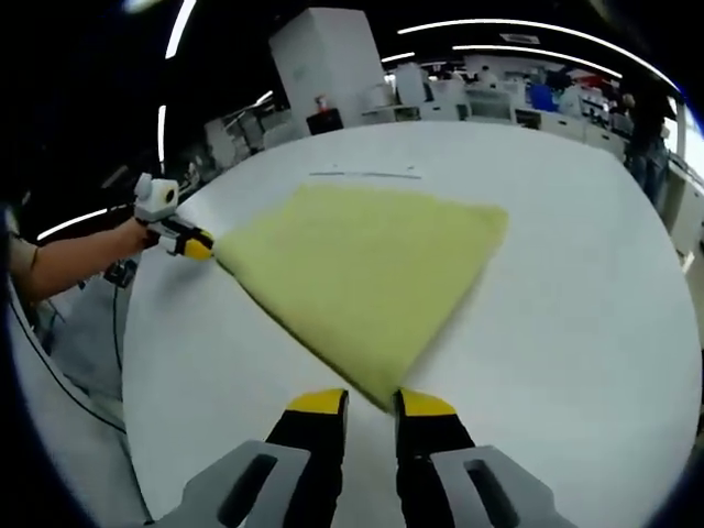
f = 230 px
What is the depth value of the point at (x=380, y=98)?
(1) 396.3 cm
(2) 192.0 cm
2
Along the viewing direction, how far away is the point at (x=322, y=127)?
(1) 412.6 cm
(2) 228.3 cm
2
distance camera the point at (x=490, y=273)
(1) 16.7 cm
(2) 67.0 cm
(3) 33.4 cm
1
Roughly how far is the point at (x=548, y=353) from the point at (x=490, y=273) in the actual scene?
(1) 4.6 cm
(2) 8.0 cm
2
